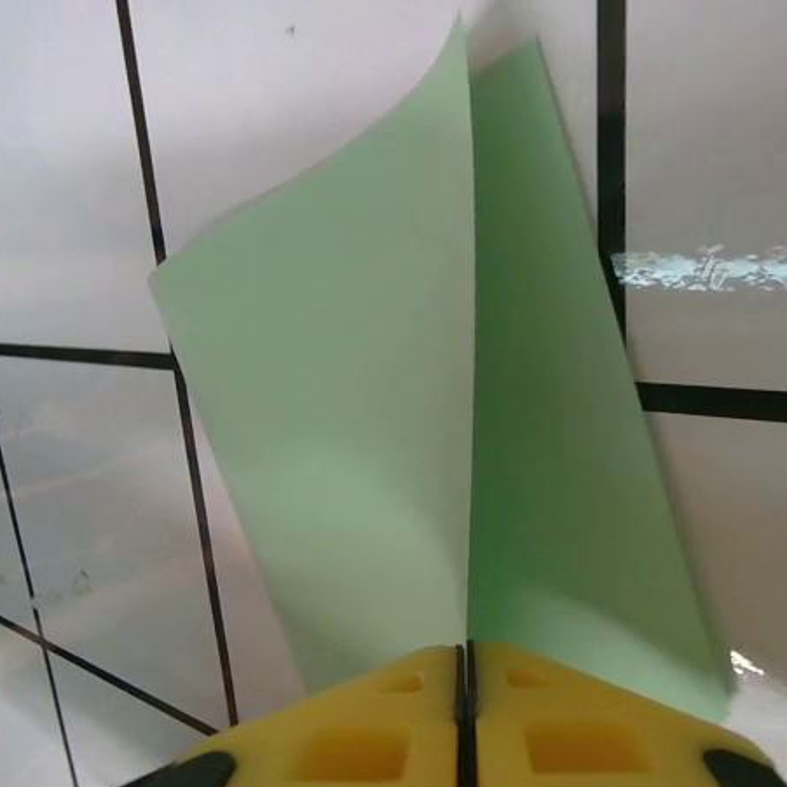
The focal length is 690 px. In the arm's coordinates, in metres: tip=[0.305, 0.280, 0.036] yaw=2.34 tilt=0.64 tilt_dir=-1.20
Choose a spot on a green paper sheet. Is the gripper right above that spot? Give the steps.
Green paper sheet: pixel (581, 580)
Where the gripper would land: (542, 613)
Error right in the image ≈ 0.006 m
Error up in the image ≈ 0.006 m
Image right, in the arm's axes = (cos(yaw), sin(yaw)) = (cos(2.34), sin(2.34)) = (-0.696, 0.718)
Image up, in the arm's axes = (-sin(yaw), cos(yaw)) = (-0.718, -0.696)
Move = error right · image right + error up · image up = 0.006 · (-0.696, 0.718) + 0.006 · (-0.718, -0.696) = (-0.008, 0.000) m
Target = tip + move = (0.305, 0.280) + (-0.008, 0.000) = (0.297, 0.280) m
Distance to move = √((-0.008)² + 0.000²) = 0.008 m
Lined up (within 0.02 m)? 0.008 < 0.02, so yes
